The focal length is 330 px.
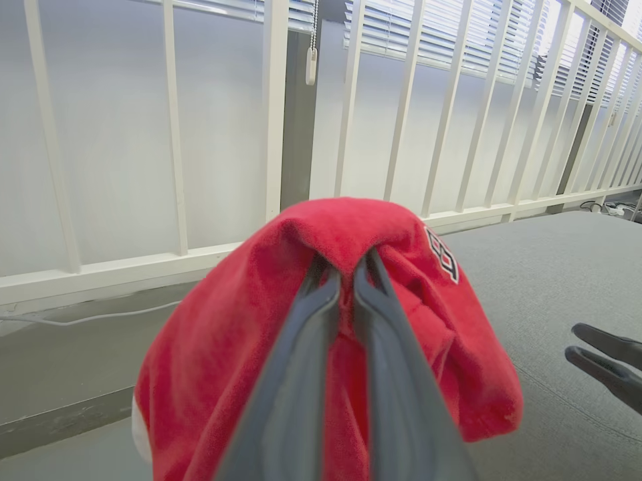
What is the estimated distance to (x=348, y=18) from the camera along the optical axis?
0.906 meters

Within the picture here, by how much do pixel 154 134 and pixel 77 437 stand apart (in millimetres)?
656

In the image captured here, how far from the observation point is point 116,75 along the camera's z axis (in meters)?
0.720

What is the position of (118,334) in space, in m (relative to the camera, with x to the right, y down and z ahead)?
(-0.452, 0.210, 0.741)

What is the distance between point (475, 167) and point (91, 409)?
1.408 m

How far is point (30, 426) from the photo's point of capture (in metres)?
0.544

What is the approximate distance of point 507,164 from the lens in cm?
141.4

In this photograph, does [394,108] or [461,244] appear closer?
[461,244]

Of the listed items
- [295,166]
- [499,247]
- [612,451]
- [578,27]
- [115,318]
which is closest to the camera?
[612,451]

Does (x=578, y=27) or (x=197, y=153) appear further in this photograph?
(x=578, y=27)

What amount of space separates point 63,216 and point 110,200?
10.21 inches

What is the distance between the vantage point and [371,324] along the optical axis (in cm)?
7.4

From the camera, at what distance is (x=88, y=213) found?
0.802 metres

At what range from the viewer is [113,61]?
0.708 metres

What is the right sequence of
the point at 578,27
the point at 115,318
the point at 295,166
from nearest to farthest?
the point at 115,318, the point at 295,166, the point at 578,27

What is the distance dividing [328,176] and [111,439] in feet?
2.848

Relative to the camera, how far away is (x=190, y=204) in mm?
919

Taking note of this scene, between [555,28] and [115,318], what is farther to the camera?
[555,28]

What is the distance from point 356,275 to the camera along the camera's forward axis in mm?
86

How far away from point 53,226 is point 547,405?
1.007 meters

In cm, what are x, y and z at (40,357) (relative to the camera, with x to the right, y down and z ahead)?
(-56.2, 23.6, 65.8)

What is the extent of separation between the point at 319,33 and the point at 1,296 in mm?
855

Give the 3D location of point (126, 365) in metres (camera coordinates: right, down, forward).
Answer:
(-0.389, 0.249, 0.663)
